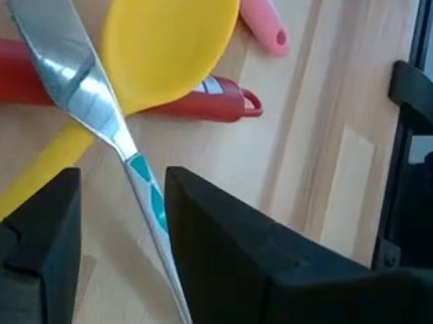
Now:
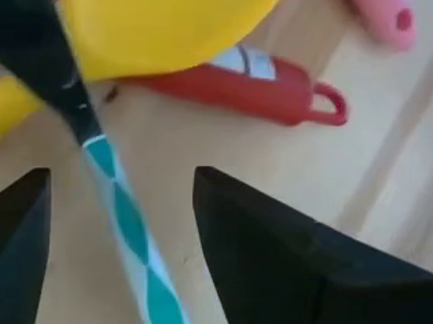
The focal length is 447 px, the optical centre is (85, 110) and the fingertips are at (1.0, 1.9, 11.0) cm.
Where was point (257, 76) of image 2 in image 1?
[213, 92]
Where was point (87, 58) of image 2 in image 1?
[122, 99]
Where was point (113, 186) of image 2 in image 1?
[150, 187]
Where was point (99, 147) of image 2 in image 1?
[138, 161]
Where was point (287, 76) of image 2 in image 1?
[228, 89]
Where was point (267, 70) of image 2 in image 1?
[216, 87]
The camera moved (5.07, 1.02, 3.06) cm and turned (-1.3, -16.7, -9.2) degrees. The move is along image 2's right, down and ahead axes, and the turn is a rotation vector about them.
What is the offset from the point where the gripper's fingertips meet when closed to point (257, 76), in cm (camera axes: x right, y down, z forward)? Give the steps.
In image 1: (213, 92)
Lens distortion: small
Corrected for the turn = (213, 92) rotated by (1.3, 16.7, 9.2) degrees = (374, 114)
Shift in x = 374 − 257 = 117 px
Pixels from centre = 374 − 85 = 289 px
Depth = (focal length × move right − pixels from centre × move ahead) ÷ shift = (447 × 5.07 − 289 × 3.06) ÷ 117 = (2266.29 − 884.34) ÷ 117 = 1381.95 ÷ 117 = 11.8 cm
Right of the camera = (x − centre x) × depth ÷ focal length = (257 − 85) × 11.8 ÷ 447 = 4.5 cm
Down from the camera = (y − centre y) × depth ÷ focal length = (76 − 110) × 11.8 ÷ 447 = -0.9 cm
Offset = (right, down, depth) − fingertips = (4.5, -0.9, 11.8) − (1.0, 1.9, 11.0) = (3.5, -2.8, 0.8) cm
If I closed now, would that point be between the fingertips? no
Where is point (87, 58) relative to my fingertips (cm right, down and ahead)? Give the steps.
In image 1: (122, 99)
Lens distortion: small
Corrected for the turn = (122, 99) rotated by (1.3, 16.7, 9.2) degrees = (262, 105)
Shift in x = 262 − 87 = 175 px
Pixels from centre = 262 − 85 = 177 px
Depth = (focal length × move right − pixels from centre × move ahead) ÷ shift = (447 × 5.07 − 177 × 3.06) ÷ 175 = (2266.29 − 541.62) ÷ 175 = 1724.67 ÷ 175 = 9.9 cm
Right of the camera = (x − centre x) × depth ÷ focal length = (87 − 85) × 9.9 ÷ 447 = 0.0 cm
Down from the camera = (y − centre y) × depth ÷ focal length = (58 − 110) × 9.9 ÷ 447 = -1.2 cm
Offset = (right, down, depth) − fingertips = (0.0, -1.2, 9.9) − (1.0, 1.9, 11.0) = (-1.0, -3.1, -1.1) cm
If I closed now, would that point be between the fingertips? no
